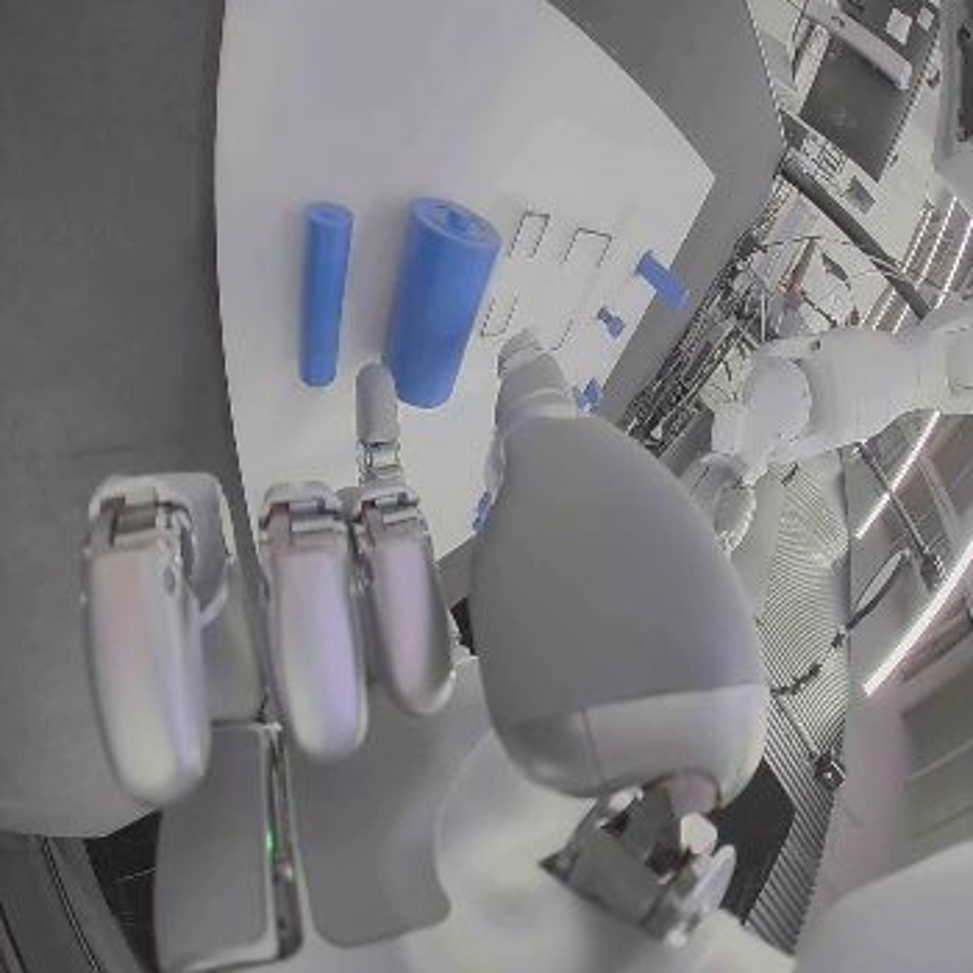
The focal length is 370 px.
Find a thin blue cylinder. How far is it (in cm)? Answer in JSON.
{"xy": [323, 287], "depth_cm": 10.8}
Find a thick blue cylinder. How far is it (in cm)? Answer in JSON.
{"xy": [443, 301], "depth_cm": 12.2}
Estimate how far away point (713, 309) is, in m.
0.629
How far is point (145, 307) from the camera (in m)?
0.080
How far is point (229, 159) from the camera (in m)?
0.074
